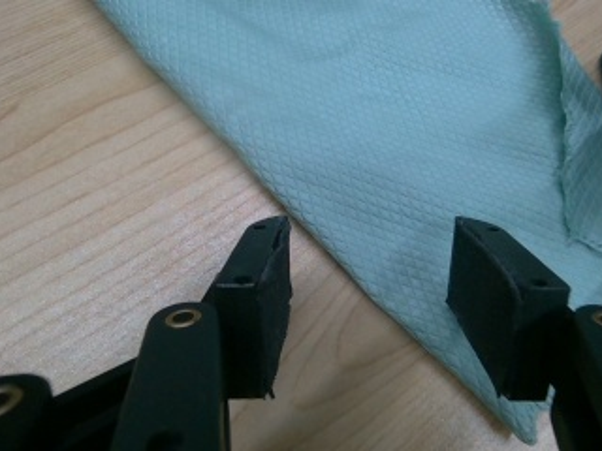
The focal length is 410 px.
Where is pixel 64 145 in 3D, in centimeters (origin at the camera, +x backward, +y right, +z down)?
(-13.6, -7.5, -2.6)

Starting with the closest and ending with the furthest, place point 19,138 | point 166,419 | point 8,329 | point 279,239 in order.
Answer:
point 166,419 < point 279,239 < point 8,329 < point 19,138

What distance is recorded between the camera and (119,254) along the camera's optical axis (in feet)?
0.397

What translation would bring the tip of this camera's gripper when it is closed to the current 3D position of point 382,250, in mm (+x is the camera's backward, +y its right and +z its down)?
(-7, 6, 0)

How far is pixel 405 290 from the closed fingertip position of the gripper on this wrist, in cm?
1.6

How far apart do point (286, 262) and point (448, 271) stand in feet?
0.140

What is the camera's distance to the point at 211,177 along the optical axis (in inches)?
5.15

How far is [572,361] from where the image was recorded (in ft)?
0.199

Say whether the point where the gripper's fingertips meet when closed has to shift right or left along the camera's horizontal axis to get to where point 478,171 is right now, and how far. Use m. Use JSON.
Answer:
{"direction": "right", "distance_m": 0.040}

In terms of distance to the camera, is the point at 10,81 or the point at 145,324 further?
the point at 10,81

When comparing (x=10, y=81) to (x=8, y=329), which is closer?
(x=8, y=329)

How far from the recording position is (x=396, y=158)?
0.432ft

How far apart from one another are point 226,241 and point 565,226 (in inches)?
3.87

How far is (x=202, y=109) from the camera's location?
0.137 metres

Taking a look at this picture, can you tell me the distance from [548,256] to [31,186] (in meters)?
0.151

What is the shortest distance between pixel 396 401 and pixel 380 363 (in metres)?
0.010

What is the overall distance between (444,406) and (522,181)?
7.6 cm

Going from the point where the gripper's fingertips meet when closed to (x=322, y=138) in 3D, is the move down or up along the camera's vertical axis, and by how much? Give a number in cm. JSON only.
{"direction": "up", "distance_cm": 3.6}

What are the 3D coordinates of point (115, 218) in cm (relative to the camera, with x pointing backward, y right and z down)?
(-12.5, -5.5, -0.2)

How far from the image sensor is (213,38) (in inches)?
5.84

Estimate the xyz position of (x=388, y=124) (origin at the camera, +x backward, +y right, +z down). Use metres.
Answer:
(-0.137, 0.030, -0.034)

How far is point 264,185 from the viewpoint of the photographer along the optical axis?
129 millimetres

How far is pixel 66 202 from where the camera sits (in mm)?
128

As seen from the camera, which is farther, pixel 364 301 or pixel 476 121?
pixel 476 121

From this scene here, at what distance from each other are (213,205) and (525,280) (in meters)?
0.090

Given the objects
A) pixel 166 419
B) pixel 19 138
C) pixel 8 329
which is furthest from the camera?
pixel 19 138

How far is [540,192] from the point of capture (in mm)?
124
